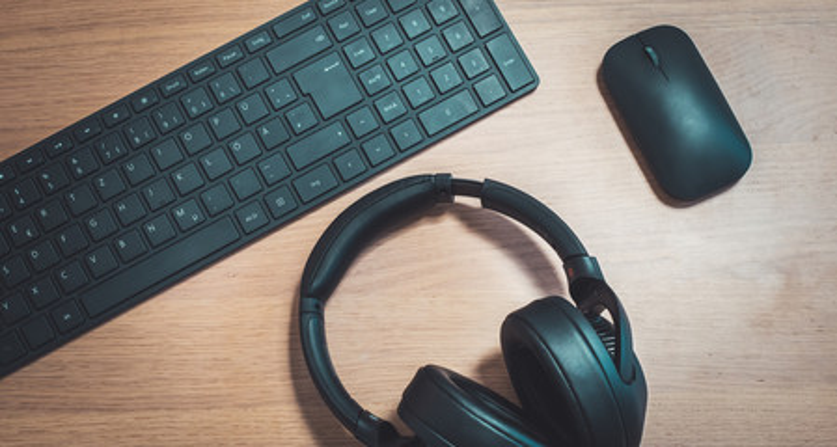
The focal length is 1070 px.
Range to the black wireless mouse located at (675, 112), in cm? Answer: 59.9 centimetres
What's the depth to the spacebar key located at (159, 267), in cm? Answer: 60.0 centimetres
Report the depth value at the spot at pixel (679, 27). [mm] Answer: 633 millimetres
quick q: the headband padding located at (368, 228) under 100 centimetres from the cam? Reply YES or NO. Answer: YES
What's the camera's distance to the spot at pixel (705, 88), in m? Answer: 0.606 metres
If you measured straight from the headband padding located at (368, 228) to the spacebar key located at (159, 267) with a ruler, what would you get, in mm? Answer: 121 millimetres
